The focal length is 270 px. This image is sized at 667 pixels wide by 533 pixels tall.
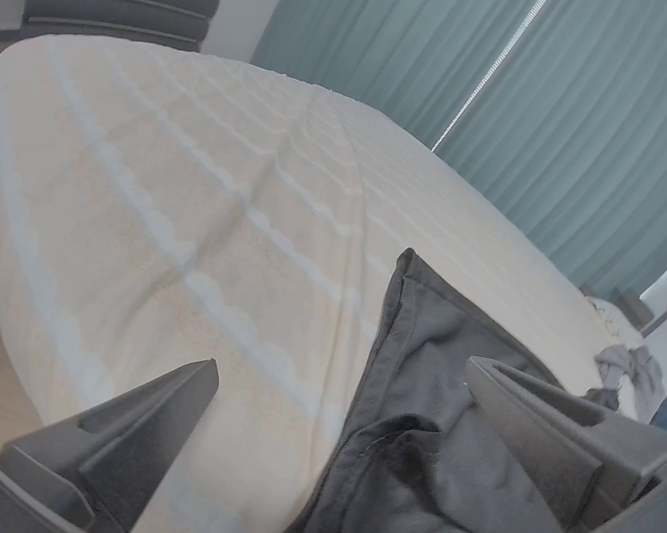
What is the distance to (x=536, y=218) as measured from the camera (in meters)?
1.355

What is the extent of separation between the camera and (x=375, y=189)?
389 mm

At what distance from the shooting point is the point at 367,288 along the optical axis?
0.749ft

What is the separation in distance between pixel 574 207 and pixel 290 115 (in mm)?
1682

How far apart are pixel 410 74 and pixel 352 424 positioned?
178.8 cm

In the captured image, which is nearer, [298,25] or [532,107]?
[532,107]

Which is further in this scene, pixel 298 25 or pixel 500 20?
pixel 298 25

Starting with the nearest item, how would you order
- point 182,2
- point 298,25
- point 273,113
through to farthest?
point 273,113
point 182,2
point 298,25

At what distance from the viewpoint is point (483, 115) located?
4.156 ft

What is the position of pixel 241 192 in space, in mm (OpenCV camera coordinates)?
(-77, -60, 214)

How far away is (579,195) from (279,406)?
1.836 m

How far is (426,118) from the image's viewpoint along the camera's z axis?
4.696 feet

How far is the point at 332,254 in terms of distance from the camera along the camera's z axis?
0.232 meters

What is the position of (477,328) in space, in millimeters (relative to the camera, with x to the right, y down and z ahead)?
(158, 72, 275)

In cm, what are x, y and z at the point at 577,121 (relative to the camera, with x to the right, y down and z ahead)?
(134.4, -75.1, 101.9)

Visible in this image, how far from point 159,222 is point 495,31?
1829 millimetres

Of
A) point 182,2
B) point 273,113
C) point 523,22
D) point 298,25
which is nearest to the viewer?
point 273,113

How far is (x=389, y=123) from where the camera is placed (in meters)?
1.073

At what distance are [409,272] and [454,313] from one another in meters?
0.065

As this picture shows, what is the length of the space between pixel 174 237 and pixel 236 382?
0.309 feet

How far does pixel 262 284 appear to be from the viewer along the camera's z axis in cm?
17.4

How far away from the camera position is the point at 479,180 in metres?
1.435
